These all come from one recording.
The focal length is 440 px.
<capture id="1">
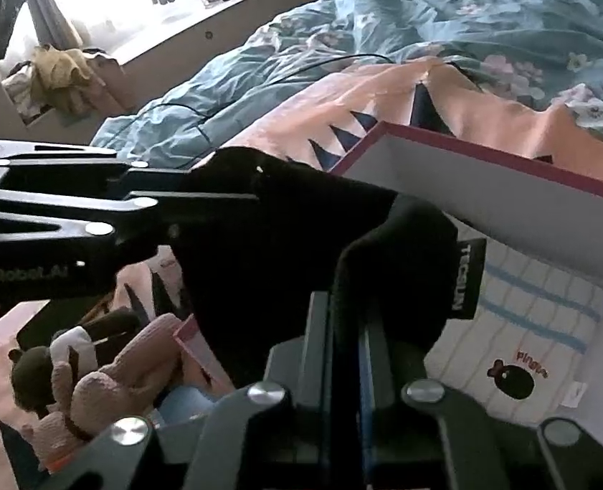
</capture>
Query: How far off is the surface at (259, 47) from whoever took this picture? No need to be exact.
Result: 1.03 m or so.
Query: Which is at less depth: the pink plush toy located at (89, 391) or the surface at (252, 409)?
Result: The surface at (252, 409), I think.
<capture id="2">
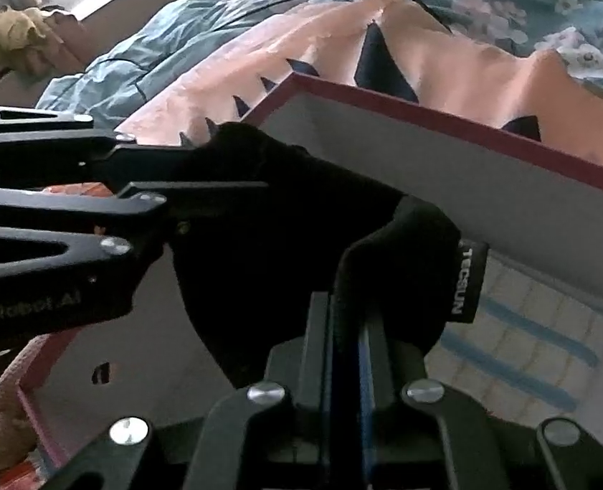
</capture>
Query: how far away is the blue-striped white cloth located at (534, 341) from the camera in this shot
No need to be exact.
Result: 0.20 m from the camera.
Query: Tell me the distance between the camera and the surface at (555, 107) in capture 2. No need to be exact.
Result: Close to 0.28 m.
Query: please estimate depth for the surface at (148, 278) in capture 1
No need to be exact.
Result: About 0.44 m.
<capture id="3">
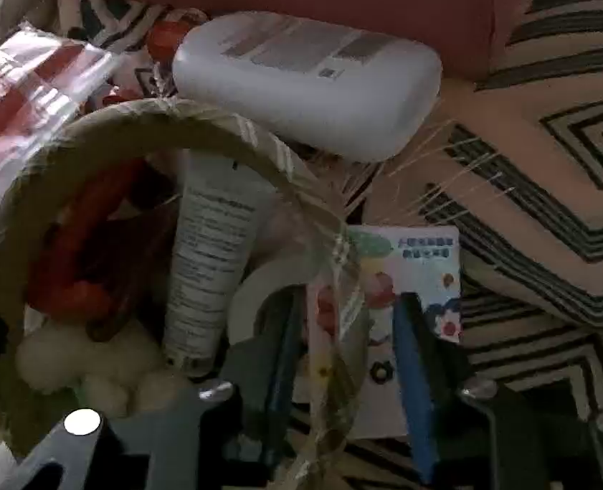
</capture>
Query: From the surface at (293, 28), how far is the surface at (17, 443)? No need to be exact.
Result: 0.19 m or so.
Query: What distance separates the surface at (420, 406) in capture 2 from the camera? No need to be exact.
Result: Estimated at 0.07 m.
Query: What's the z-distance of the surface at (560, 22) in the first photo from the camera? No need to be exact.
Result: Looks like 0.72 m.
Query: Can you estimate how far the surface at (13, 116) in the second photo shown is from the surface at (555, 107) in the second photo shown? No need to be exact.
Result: About 0.34 m apart.
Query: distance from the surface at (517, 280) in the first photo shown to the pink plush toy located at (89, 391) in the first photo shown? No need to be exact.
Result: That's roughly 0.34 m.
